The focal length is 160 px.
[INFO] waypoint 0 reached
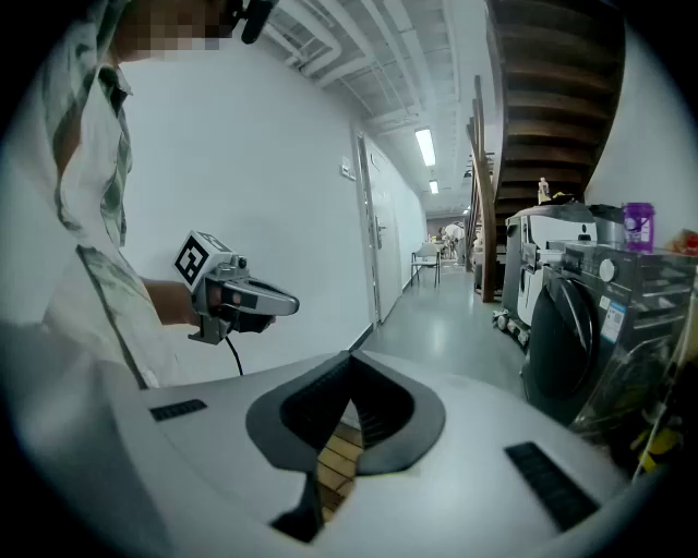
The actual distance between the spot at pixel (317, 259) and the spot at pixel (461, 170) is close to 435.8 cm.
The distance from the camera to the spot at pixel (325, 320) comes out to 107.0 cm.
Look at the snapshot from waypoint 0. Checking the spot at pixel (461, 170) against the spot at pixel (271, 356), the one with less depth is the spot at pixel (271, 356).
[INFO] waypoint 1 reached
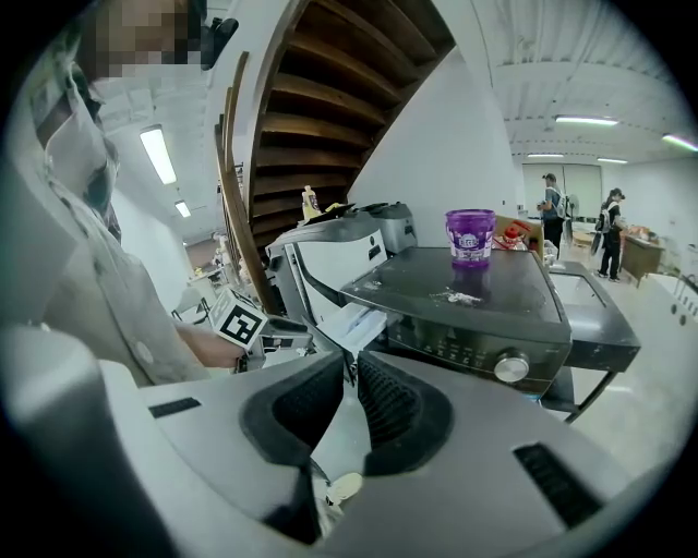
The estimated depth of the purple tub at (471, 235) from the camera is 44.9 cm.
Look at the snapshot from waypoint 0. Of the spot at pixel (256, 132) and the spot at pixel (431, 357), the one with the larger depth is the spot at pixel (431, 357).
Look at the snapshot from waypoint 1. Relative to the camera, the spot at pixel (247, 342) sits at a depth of 23.0 cm.
